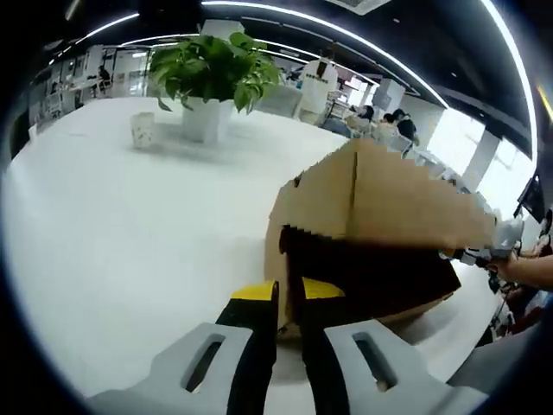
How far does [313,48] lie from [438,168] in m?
5.329

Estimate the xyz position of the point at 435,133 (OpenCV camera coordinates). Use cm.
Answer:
(469.0, -208.6, 396.2)

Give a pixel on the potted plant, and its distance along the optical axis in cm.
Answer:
(216, 73), 30.7 cm

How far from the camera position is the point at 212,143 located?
462mm

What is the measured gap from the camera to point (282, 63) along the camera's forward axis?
5.382 meters

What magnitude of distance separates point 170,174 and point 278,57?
7.120m

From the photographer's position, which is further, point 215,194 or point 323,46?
point 323,46

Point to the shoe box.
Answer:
(363,233)

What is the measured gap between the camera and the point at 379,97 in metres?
2.974

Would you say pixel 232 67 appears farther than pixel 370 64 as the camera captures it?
No

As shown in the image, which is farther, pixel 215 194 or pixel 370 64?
pixel 370 64

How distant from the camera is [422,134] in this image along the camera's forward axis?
4442 mm

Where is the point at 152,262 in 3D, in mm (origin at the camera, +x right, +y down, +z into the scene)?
(-165, 77, 175)

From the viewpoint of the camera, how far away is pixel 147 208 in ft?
0.758

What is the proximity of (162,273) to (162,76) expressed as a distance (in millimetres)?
427

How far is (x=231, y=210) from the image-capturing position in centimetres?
29.1

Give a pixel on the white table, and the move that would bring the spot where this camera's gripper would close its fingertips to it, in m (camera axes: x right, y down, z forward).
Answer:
[130, 225], offset (-0.227, -0.014, 0.073)

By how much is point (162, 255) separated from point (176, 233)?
41 mm

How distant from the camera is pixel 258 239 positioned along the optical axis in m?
0.261

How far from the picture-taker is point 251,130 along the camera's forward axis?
622 millimetres
